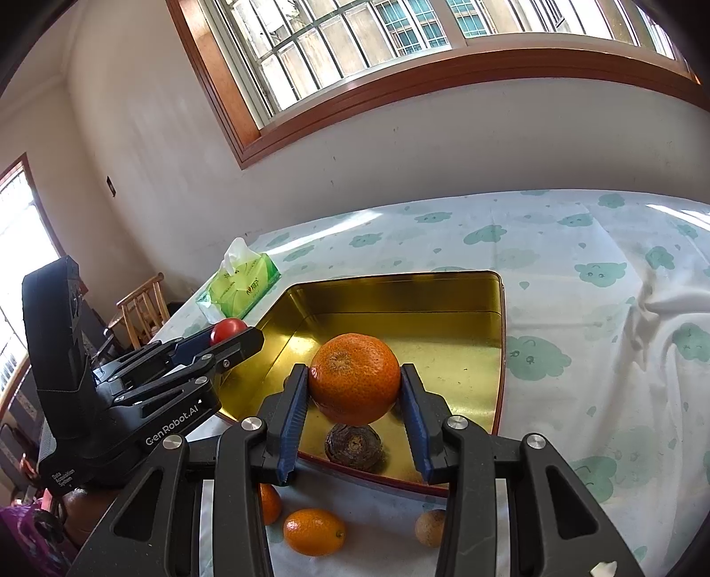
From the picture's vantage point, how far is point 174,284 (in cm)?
197.6

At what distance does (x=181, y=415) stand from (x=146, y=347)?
11.2cm

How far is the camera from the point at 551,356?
17.6 cm

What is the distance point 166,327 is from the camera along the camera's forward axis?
1.746 ft

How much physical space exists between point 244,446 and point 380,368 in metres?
0.060

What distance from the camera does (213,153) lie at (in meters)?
0.831

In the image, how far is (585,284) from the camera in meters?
0.208

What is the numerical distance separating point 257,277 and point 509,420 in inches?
15.94

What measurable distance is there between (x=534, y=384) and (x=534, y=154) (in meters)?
0.511

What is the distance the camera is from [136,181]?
1253 mm

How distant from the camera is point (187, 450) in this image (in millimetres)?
64

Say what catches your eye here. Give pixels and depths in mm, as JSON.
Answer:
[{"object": "small orange fruit", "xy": [314, 531], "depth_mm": 119}, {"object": "brown fruit", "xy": [429, 527], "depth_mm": 109}]

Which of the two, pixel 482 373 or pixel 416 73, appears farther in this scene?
pixel 416 73

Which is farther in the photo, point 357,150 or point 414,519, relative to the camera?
point 357,150

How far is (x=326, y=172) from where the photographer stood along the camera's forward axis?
707 millimetres

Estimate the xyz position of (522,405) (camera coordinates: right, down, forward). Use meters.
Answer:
(0.122, 0.074, 0.160)

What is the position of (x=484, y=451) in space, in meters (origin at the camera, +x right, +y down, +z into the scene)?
(0.037, 0.042, 0.062)

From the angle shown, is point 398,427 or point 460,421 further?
point 398,427
